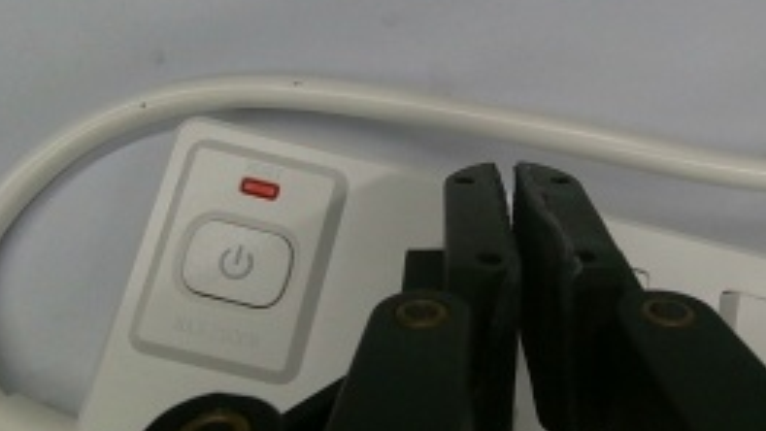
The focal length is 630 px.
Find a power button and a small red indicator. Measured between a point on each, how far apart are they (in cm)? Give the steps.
Power button: pixel (237, 257), depth ≈ 11.0 cm
Small red indicator: pixel (254, 187), depth ≈ 11.2 cm
Difference across the image ≈ 1.2 cm
Depth difference = 11.2 - 11.0 = 0.2 cm
Total distance = sqrt(difference across the image^2 + depth difference^2) = sqrt(1.2^2 + 0.2^2) = 1.2 cm
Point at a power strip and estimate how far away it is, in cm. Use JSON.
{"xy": [283, 225], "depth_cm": 11.2}
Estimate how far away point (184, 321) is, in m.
0.107
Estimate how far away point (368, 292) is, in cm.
11.1
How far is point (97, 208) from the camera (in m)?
0.135
